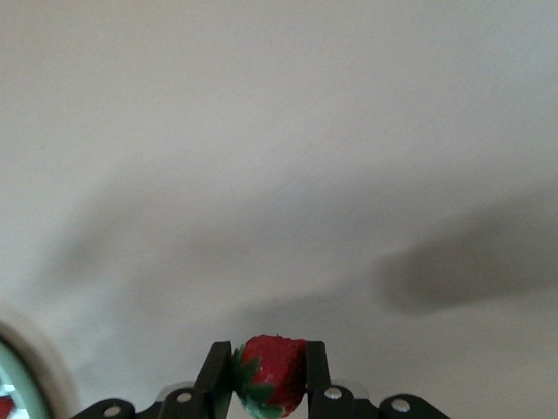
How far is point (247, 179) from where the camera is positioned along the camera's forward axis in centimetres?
22.7

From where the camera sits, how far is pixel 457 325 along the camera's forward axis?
0.187 metres

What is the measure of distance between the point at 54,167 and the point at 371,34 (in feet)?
0.851

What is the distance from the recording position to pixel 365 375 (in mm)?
219

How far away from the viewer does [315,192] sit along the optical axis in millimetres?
208

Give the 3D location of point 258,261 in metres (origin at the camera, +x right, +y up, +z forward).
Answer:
(-0.012, -0.032, 0.236)

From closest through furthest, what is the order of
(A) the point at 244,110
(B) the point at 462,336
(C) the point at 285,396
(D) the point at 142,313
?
(C) the point at 285,396 → (B) the point at 462,336 → (A) the point at 244,110 → (D) the point at 142,313

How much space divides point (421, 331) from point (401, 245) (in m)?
0.047

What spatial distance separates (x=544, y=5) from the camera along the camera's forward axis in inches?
5.74

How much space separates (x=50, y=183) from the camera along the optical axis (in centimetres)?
31.9

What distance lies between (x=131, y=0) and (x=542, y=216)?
248 millimetres

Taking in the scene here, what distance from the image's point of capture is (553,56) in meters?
0.148

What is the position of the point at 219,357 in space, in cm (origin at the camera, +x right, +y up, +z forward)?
(-2.2, -5.5, 14.4)

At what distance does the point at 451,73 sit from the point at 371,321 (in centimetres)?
12.9

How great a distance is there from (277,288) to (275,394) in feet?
0.328

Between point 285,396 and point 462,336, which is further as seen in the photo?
point 462,336

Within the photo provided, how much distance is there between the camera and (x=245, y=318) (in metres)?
0.252

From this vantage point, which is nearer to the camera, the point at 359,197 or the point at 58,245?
the point at 359,197

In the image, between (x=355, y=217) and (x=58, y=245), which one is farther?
(x=58, y=245)

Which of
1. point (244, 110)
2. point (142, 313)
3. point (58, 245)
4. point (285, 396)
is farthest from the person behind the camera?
point (58, 245)

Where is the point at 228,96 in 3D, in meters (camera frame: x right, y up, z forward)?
(-0.028, 0.062, 0.220)

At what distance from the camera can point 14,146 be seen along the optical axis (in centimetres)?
33.0

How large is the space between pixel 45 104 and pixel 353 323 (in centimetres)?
27.0
